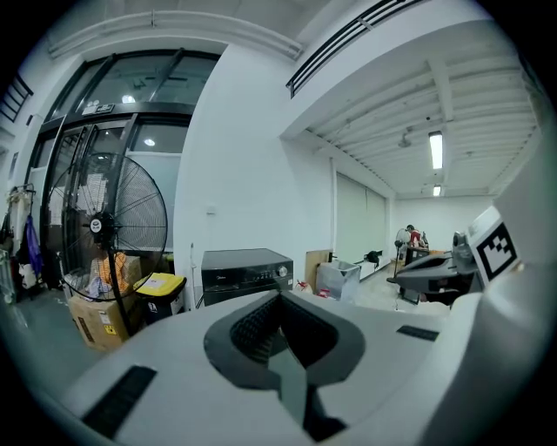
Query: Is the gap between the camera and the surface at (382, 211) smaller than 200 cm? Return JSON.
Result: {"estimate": false}
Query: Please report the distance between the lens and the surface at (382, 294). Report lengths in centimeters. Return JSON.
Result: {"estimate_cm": 213.2}
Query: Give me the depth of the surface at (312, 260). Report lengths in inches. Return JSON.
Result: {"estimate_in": 78.6}
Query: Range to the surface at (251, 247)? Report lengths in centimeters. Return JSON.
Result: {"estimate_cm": 152.5}
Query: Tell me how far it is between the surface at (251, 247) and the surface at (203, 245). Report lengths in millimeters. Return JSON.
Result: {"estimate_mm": 537}
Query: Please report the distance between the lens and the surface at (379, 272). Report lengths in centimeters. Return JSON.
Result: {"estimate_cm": 344.1}
